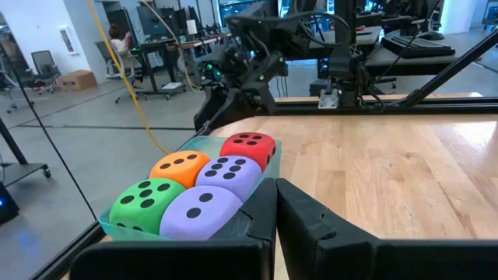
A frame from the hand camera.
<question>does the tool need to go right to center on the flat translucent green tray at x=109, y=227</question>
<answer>No.</answer>
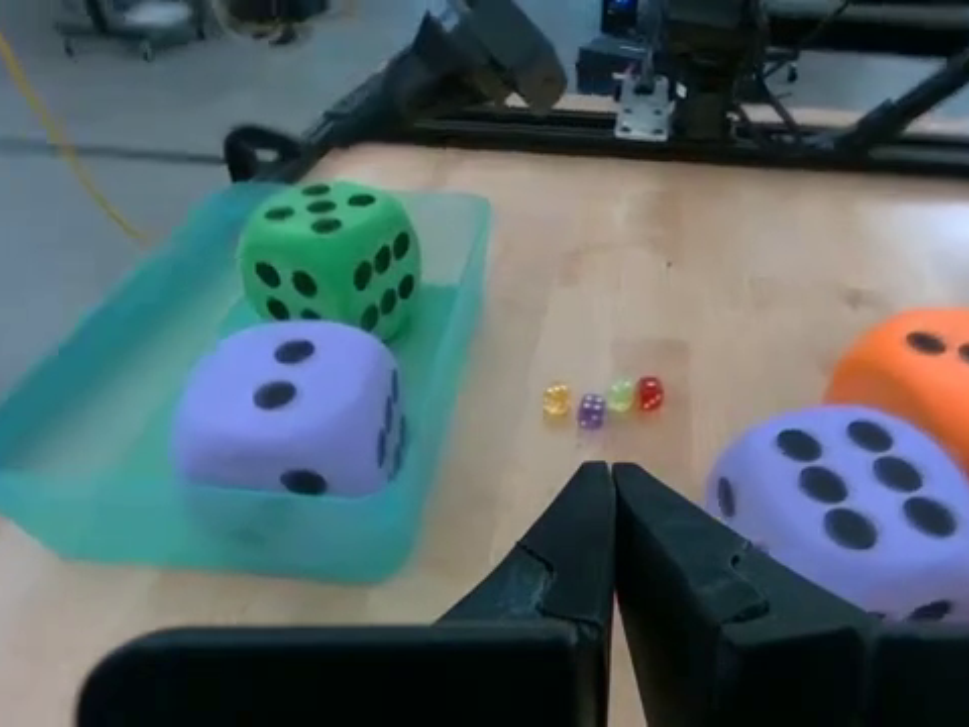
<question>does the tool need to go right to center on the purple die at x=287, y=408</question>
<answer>No.</answer>
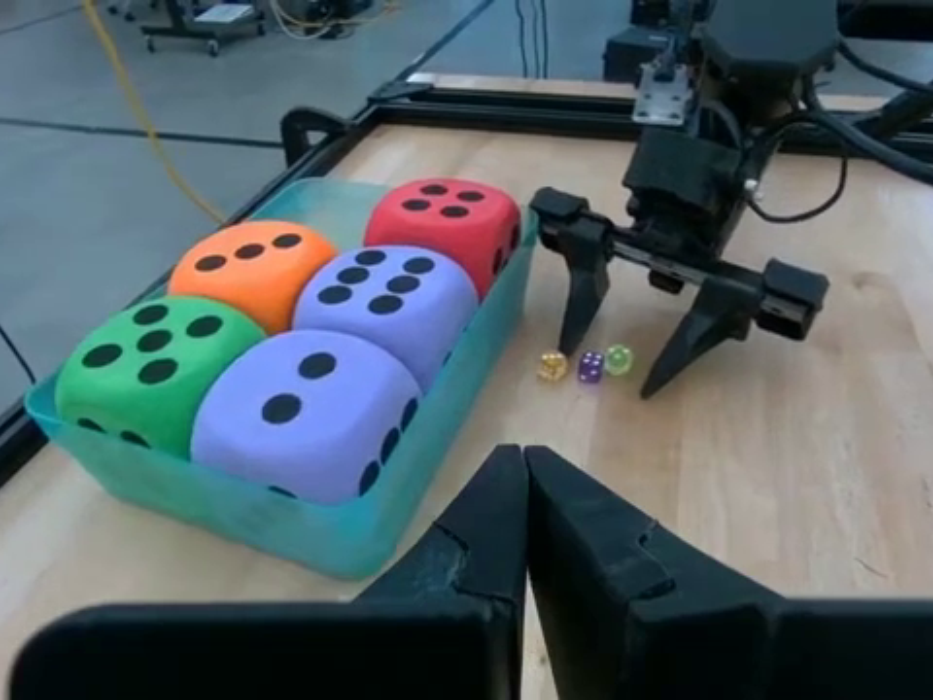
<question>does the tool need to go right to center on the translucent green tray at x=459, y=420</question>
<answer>No.</answer>
